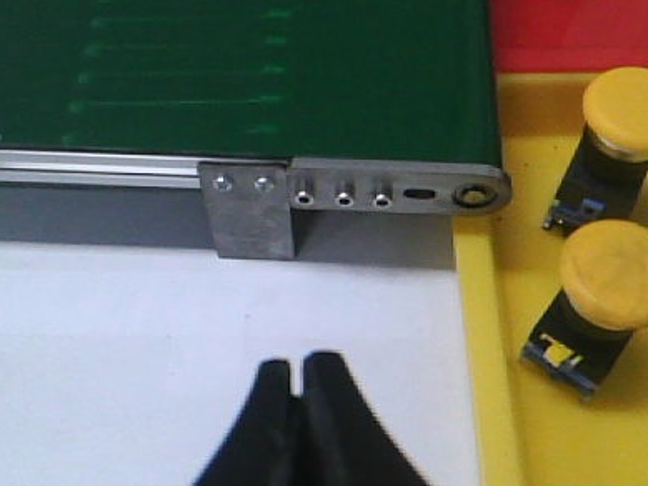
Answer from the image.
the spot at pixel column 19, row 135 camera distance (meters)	0.301
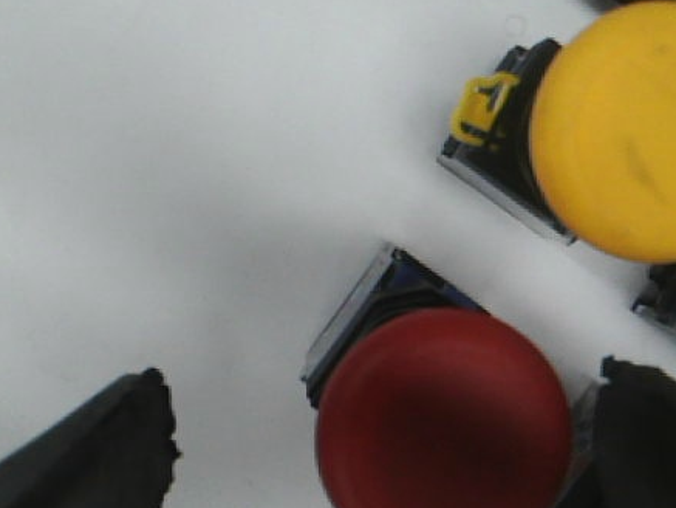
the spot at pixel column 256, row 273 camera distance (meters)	0.183
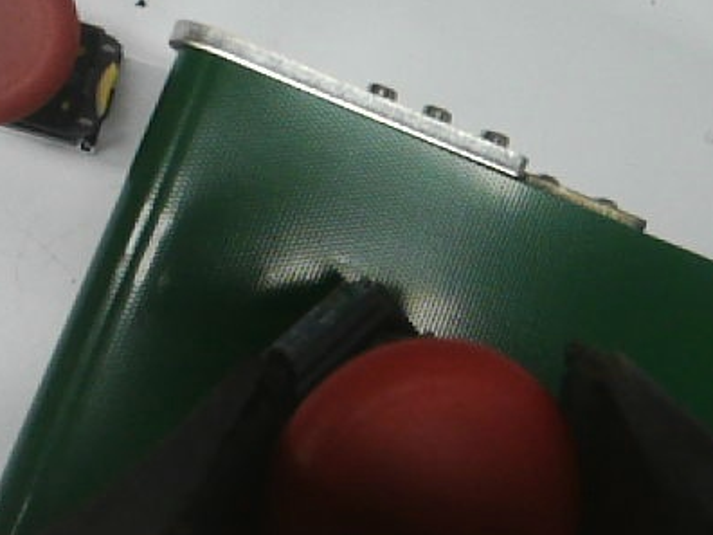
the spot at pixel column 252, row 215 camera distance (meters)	0.189
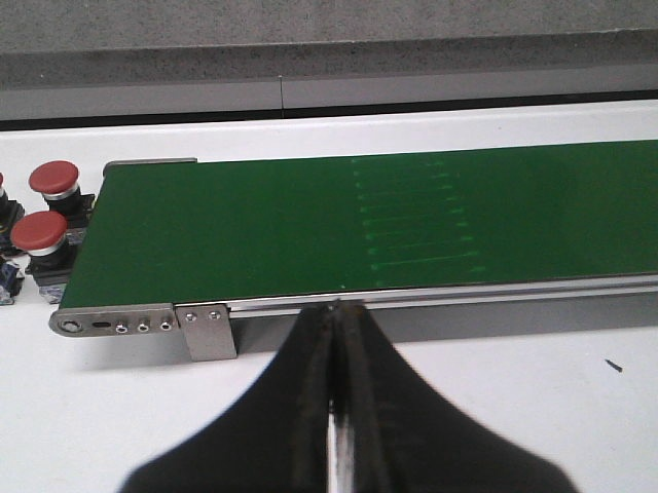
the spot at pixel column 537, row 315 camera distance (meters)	0.416
